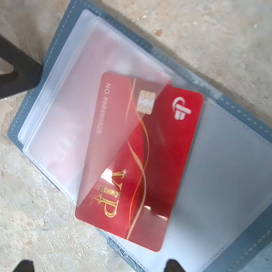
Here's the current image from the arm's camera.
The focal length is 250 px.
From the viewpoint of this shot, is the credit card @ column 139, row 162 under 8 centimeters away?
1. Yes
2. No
2
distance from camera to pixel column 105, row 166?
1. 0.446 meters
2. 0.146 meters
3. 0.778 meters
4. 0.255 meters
2
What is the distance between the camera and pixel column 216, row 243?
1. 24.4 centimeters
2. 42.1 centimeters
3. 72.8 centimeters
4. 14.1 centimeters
4
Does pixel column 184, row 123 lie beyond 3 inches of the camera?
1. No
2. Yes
2
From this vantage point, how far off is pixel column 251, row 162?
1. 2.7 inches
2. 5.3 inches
2
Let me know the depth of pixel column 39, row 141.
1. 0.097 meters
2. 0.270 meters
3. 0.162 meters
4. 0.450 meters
3
